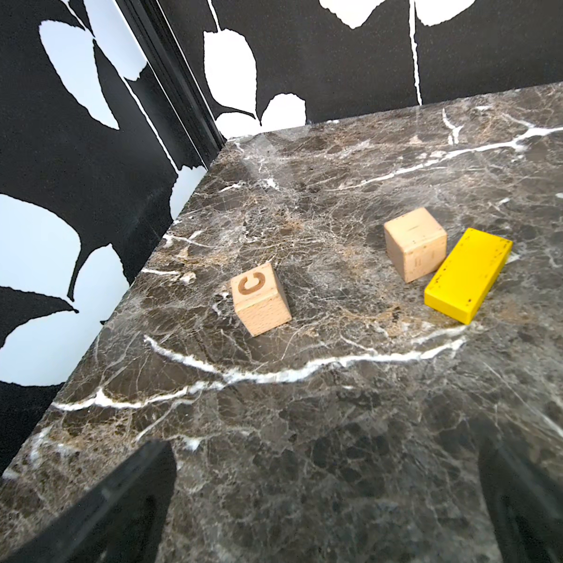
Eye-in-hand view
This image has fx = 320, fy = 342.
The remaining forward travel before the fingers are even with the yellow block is 0.100 m.
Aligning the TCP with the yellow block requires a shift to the right.
